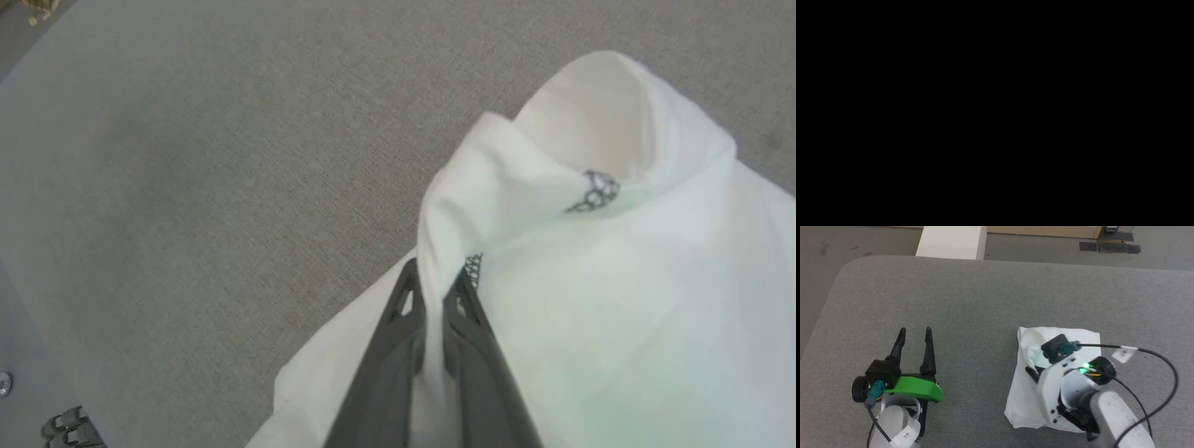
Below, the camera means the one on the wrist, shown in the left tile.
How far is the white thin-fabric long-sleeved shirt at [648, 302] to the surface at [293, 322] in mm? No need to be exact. 144 mm.
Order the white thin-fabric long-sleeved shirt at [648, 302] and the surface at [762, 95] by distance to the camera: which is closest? The white thin-fabric long-sleeved shirt at [648, 302].
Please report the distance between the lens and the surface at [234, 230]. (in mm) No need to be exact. 188 mm.
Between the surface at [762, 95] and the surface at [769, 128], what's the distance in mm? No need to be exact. 19 mm.
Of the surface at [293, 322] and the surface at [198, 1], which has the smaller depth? The surface at [293, 322].
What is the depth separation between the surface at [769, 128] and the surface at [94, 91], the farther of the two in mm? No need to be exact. 105 mm.
